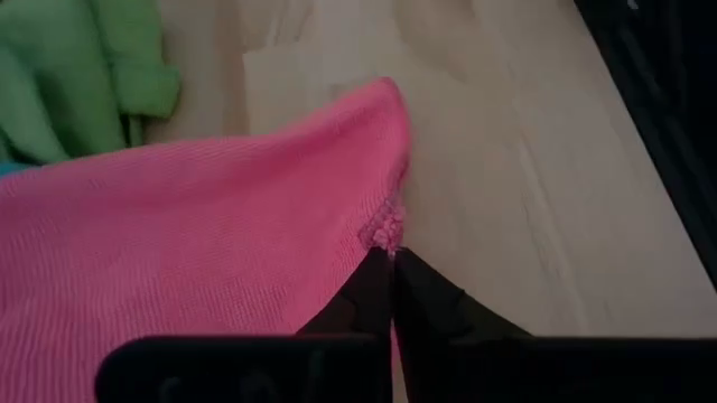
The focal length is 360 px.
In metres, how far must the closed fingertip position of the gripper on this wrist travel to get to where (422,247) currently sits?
0.06

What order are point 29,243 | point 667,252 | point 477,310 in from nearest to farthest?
point 477,310 → point 29,243 → point 667,252

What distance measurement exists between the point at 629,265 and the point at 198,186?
199 mm

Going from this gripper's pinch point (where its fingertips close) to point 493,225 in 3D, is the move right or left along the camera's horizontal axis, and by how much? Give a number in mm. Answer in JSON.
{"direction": "right", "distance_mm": 53}

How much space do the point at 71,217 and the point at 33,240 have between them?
0.050 ft

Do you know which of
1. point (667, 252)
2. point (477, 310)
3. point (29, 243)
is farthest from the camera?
point (667, 252)

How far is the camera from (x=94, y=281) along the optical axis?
14.9 centimetres

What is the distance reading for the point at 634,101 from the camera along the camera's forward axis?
18.9 cm

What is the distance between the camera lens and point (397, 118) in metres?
0.17

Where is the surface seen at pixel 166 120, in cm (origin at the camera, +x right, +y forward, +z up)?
(-10.7, 19.8, 4.6)

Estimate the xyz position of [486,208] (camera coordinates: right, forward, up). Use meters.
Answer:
(0.060, 0.174, -0.002)

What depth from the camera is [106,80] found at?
0.583ft

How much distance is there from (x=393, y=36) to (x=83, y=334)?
20.7 cm

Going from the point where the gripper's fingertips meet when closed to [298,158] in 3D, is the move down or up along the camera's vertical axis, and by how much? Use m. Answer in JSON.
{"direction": "up", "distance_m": 0.041}

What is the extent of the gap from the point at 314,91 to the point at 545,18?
140mm

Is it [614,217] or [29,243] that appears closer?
[29,243]

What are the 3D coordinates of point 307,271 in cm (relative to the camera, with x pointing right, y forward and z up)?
(-2.4, 15.9, -2.9)

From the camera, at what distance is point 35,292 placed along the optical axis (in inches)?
5.61

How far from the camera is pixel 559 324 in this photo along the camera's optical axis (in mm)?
157

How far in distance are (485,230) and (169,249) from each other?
144mm

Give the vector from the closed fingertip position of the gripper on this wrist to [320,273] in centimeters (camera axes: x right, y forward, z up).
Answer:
(-2.7, 4.6, -1.1)

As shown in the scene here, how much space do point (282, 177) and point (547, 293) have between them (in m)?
0.13

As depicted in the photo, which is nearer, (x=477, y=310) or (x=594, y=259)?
(x=477, y=310)

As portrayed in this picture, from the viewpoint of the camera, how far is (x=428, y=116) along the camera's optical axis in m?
0.19

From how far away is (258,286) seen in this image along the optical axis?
0.521 ft

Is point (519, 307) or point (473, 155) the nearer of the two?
point (519, 307)

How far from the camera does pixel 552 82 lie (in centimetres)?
19.5
